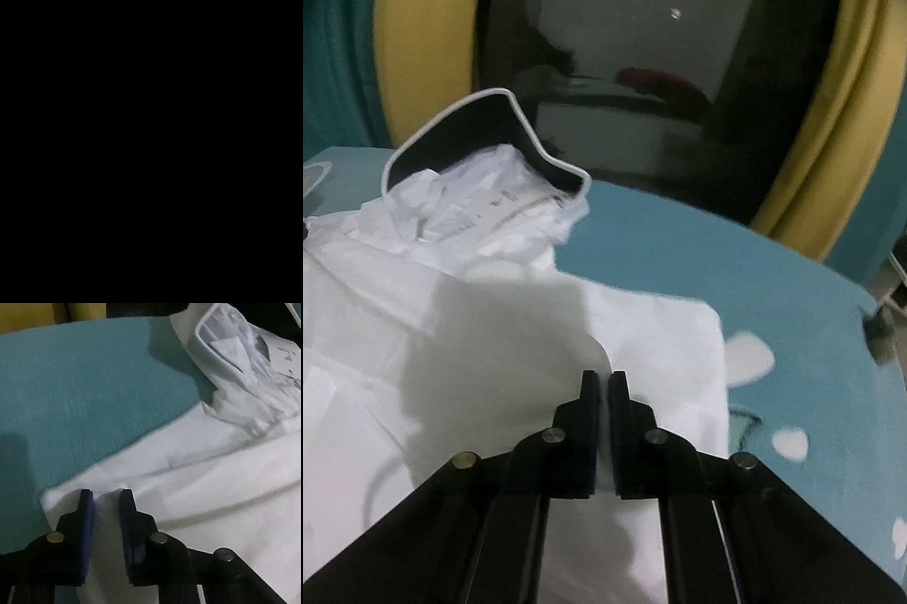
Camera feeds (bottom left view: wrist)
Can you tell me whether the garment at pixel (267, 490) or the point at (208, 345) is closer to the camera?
the garment at pixel (267, 490)
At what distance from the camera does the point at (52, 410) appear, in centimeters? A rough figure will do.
roughly 14 cm
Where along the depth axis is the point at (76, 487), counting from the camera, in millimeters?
roughly 124 mm
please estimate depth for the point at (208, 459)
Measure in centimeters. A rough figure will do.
roughly 14 cm
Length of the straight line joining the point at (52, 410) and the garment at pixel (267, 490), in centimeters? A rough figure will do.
roughly 17 cm
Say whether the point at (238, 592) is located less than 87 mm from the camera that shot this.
yes
